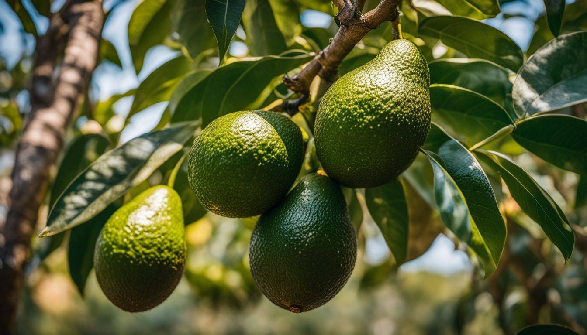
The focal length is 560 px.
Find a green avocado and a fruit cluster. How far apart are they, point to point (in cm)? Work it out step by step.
Green avocado: at (375, 118), depth ≈ 34.1 cm
Fruit cluster: at (264, 182), depth ≈ 36.8 cm
Gap across the image ≈ 8.0 cm
Depth gap = 36.8 - 34.1 = 2.7 cm
Straight-line distance = √(gap across the image² + depth gap²) = √(8.0² + 2.7²) = 8.4 cm
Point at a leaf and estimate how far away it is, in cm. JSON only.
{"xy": [114, 176], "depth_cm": 42.2}
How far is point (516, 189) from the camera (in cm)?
37.8
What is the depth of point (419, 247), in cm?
56.3
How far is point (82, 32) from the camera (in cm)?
56.7
